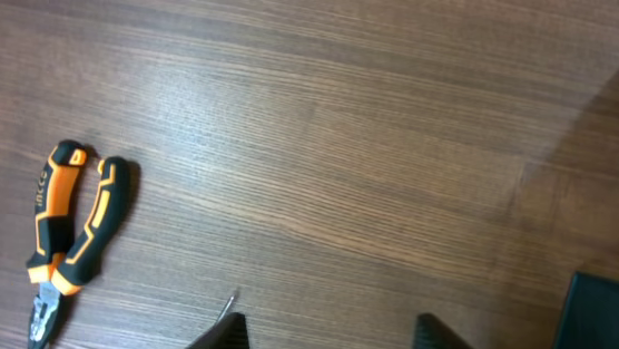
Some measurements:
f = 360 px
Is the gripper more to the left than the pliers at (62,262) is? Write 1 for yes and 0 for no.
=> 0
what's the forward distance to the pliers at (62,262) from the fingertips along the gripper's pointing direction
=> 13.4 cm
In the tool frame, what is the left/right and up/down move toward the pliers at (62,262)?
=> left 18.9 cm, then down 7.6 cm
